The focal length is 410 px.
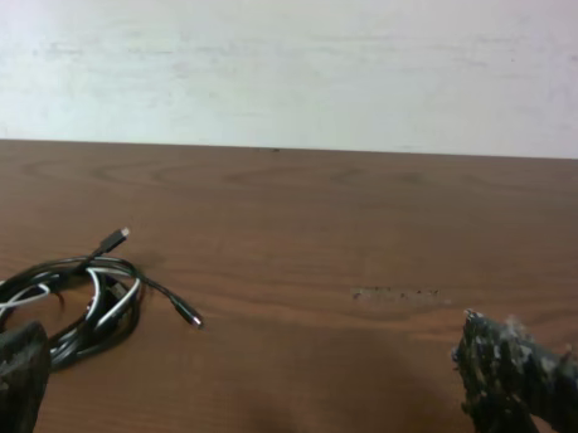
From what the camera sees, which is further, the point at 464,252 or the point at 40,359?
the point at 464,252

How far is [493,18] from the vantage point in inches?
19.95

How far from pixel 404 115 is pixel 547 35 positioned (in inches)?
6.93

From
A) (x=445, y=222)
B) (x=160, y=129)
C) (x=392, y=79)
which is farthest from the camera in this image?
(x=160, y=129)

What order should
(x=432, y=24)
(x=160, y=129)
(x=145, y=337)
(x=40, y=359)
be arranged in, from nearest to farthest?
1. (x=40, y=359)
2. (x=145, y=337)
3. (x=432, y=24)
4. (x=160, y=129)

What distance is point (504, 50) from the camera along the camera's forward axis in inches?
20.59

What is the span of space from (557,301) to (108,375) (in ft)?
1.156

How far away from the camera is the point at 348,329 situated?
0.320 metres

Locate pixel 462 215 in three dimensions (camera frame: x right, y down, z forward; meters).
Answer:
(0.185, -0.001, 0.460)

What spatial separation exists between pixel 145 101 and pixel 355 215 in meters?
0.359

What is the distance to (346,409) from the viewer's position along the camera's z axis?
0.263 m

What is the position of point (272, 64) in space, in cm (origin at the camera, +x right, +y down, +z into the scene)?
(-2.3, -20.5, 55.1)

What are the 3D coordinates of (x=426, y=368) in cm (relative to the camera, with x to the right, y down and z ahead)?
(9.4, 10.5, 29.3)

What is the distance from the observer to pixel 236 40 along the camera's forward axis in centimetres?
53.8

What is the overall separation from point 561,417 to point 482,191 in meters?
0.478

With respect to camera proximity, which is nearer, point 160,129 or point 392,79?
point 392,79

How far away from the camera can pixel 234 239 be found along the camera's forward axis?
41.5cm

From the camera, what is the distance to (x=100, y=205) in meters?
0.471

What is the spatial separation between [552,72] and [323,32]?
11.16 inches

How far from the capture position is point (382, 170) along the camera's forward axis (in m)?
0.552

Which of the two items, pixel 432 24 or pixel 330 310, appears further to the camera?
pixel 432 24

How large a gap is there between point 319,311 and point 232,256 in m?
0.105

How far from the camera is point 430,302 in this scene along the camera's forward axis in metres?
0.346
